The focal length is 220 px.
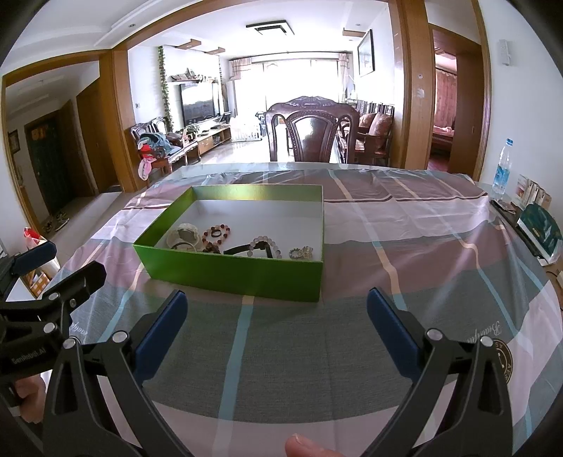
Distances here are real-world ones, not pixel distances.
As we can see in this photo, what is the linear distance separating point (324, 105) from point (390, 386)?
1.04m

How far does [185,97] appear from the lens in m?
3.56

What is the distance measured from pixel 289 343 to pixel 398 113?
2439 mm

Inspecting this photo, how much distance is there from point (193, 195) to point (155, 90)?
3842mm

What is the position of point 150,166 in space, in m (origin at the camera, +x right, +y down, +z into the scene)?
(-1.842, -0.899, 2.645)

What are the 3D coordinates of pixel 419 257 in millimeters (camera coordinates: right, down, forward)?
(244, 50, 315)

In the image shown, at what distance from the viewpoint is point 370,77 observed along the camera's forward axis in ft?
9.71

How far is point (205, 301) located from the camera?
10.96 inches

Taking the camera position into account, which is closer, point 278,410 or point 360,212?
point 278,410

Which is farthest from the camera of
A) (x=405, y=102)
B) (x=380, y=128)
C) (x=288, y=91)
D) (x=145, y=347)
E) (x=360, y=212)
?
(x=288, y=91)

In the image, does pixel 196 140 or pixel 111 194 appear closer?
pixel 111 194

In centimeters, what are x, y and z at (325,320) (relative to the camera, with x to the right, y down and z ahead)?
(5.8, 11.3, 24.6)

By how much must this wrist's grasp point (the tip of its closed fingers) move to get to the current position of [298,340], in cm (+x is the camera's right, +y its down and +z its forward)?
(2.2, 9.3, 9.7)

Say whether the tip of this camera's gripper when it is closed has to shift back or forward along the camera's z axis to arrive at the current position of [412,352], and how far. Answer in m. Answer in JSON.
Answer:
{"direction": "back", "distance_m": 0.070}

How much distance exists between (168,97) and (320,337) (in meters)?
4.34

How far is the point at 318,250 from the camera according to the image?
13.63 inches

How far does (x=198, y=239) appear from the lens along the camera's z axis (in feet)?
1.19

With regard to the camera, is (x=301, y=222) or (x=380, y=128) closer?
(x=301, y=222)

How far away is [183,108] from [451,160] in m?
4.85

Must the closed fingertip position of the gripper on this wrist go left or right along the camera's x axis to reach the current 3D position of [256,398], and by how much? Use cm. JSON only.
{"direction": "left", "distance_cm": 2.3}

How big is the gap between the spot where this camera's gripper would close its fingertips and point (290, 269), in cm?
11.2

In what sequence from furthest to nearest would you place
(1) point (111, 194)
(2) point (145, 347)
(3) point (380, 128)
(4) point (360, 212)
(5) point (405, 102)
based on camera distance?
(1) point (111, 194) > (3) point (380, 128) > (5) point (405, 102) > (4) point (360, 212) > (2) point (145, 347)

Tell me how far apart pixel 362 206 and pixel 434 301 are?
27.7 cm

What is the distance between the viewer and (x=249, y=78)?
4.90 metres

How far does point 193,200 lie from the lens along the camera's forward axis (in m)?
0.44

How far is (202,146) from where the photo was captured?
149.22 inches

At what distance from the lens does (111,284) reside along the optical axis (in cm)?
29.6
